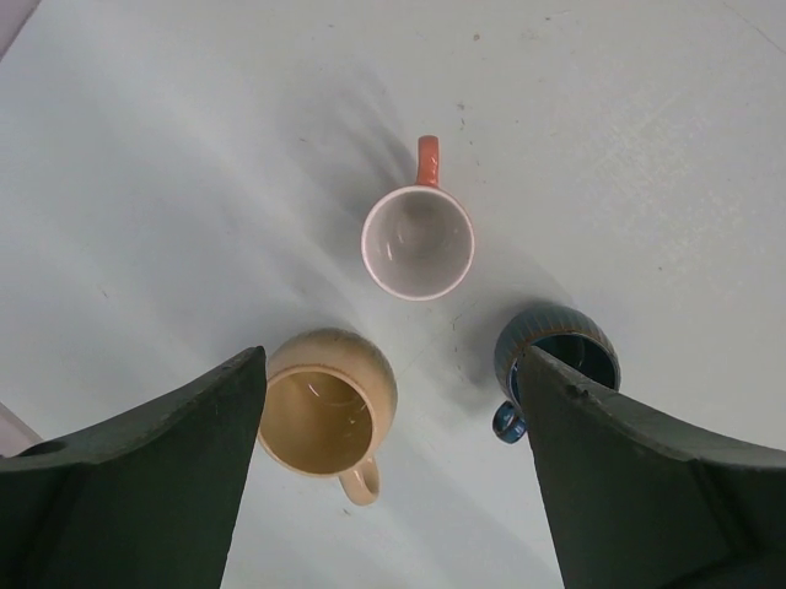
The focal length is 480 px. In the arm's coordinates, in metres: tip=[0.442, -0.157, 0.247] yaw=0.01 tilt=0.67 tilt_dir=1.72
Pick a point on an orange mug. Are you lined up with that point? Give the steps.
Orange mug: pixel (418, 239)
Spot straight below the gripper: (425, 263)
Gap right in the image ≈ -0.007 m
Gap up in the image ≈ 0.014 m
Image right, in the arm's axes = (cos(yaw), sin(yaw)) = (cos(0.01), sin(0.01)) = (1.000, 0.010)
Image up, in the arm's axes = (-sin(yaw), cos(yaw)) = (-0.010, 1.000)
Move = gap right × image right + gap up × image up = -0.007 × (1.000, 0.010) + 0.014 × (-0.010, 1.000) = (-0.007, 0.014) m
New position = tip + move = (0.442, -0.157) + (-0.007, 0.014) = (0.435, -0.143) m
Length of the move = √((-0.007)² + 0.014²) = 0.016 m
Lined up (within 0.02 m)? 0.016 < 0.02, so yes
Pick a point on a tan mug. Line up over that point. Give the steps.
Tan mug: pixel (326, 411)
Spot straight below the gripper: (425, 263)
Gap right in the image ≈ -0.082 m
Gap up in the image ≈ -0.128 m
Image right, in the arm's axes = (cos(yaw), sin(yaw)) = (cos(0.01), sin(0.01)) = (1.000, 0.010)
Image up, in the arm's axes = (-sin(yaw), cos(yaw)) = (-0.010, 1.000)
Move = gap right × image right + gap up × image up = -0.082 × (1.000, 0.010) + (-0.128) × (-0.010, 1.000) = (-0.081, -0.129) m
New position = tip + move = (0.442, -0.157) + (-0.081, -0.129) = (0.361, -0.286) m
Length of the move = √((-0.081)² + (-0.129)²) = 0.152 m
Already lined up (within 0.02 m)? 0.152 ≥ 0.02, so no
